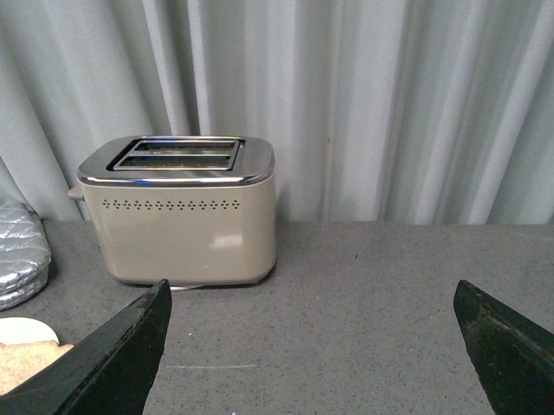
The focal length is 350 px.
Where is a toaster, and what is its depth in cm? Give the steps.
Location: (182, 205)
Edges: (89, 211), (274, 211)
Size in the image = 274 - 89 = 185 px
True size: about 23.8 cm
Depth = focal length * true size / size in the image = 350 * 23.8 / 185 = 45.0 cm
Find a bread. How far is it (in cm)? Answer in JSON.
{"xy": [22, 360], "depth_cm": 38.7}
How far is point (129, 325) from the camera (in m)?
0.077
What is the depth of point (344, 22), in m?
0.535
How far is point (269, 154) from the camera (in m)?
0.471
